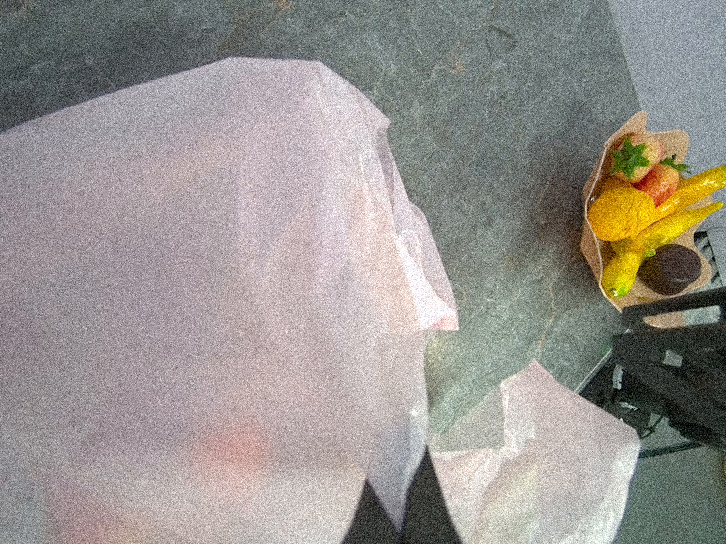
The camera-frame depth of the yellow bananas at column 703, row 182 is 349 mm.
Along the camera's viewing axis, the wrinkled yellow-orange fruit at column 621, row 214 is 333 mm out.
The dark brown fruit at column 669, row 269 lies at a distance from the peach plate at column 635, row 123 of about 173 mm.
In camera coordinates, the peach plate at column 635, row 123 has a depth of 326 mm.
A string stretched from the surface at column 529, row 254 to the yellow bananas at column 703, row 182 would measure 253 mm.
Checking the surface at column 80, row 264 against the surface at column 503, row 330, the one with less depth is the surface at column 80, row 264.
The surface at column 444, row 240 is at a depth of 319 mm.
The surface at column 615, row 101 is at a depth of 408 mm.
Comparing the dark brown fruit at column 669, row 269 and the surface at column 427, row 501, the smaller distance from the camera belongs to the surface at column 427, row 501.
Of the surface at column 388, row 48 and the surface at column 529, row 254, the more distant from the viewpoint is the surface at column 529, row 254.
